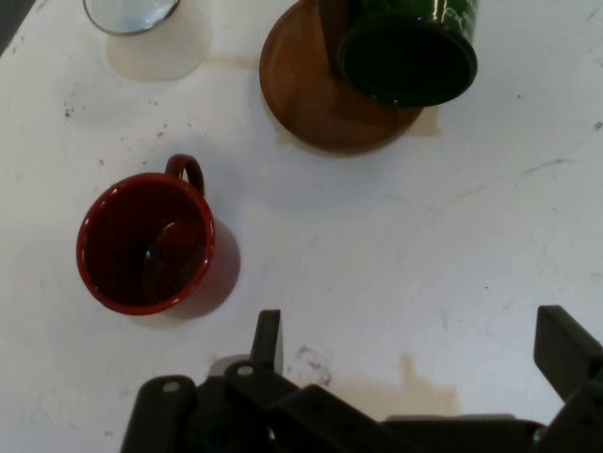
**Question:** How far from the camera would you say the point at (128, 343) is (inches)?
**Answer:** 18.3 in

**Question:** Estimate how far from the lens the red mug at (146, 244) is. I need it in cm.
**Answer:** 48.0 cm

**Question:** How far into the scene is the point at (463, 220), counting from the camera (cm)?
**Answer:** 44.5 cm

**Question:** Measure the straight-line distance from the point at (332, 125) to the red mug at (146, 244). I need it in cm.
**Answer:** 18.5 cm

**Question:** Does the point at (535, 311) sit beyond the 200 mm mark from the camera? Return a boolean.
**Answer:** true

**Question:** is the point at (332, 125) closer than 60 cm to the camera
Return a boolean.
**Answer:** true

